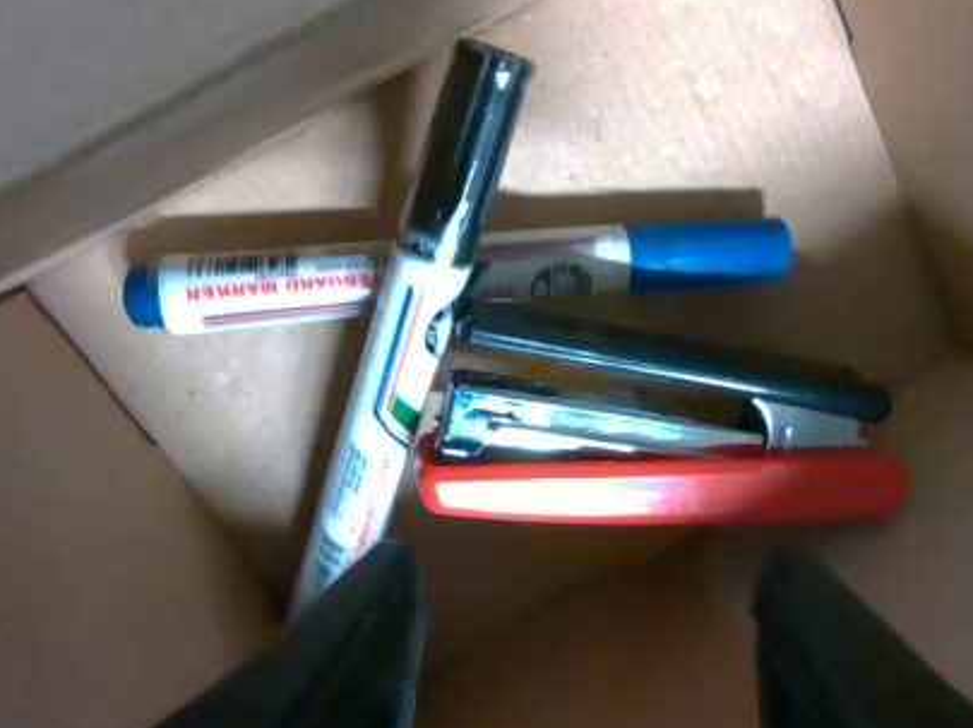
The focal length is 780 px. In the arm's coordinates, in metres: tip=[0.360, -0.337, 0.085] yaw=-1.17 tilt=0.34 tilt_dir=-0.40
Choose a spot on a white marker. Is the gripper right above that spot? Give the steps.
White marker: at (428, 272)
Where the gripper would land: (504, 434)
Offset right in the image ~ -0.013 m
Offset up in the image ~ 0.029 m
Image right, in the arm's axes = (cos(yaw), sin(yaw)) = (cos(-1.17), sin(-1.17)) = (0.390, -0.921)
Image up, in the arm's axes = (-sin(yaw), cos(yaw)) = (0.921, 0.390)
Move = offset right * image right + offset up * image up = -0.013 * (0.390, -0.921) + 0.029 * (0.921, 0.390) = (0.022, 0.023) m
New position = tip + move = (0.360, -0.337) + (0.022, 0.023) = (0.382, -0.314) m
Length of the move = sqrt(0.022**2 + 0.023**2) = 0.032 m
Lined up (within 0.02 m)? 0.032 >= 0.02, so no
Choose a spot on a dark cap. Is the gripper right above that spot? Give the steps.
Dark cap: at (469, 121)
Where the gripper would land: (504, 434)
Offset right in the image ~ -0.005 m
Offset up in the image ~ 0.054 m
Image right, in the arm's axes = (cos(yaw), sin(yaw)) = (cos(-1.17), sin(-1.17)) = (0.390, -0.921)
Image up, in the arm's axes = (-sin(yaw), cos(yaw)) = (0.921, 0.390)
Move = offset right * image right + offset up * image up = -0.005 * (0.390, -0.921) + 0.054 * (0.921, 0.390) = (0.048, 0.026) m
New position = tip + move = (0.360, -0.337) + (0.048, 0.026) = (0.408, -0.311) m
Length of the move = sqrt(0.048**2 + 0.026**2) = 0.055 m
Lined up (within 0.02 m)? 0.055 >= 0.02, so no
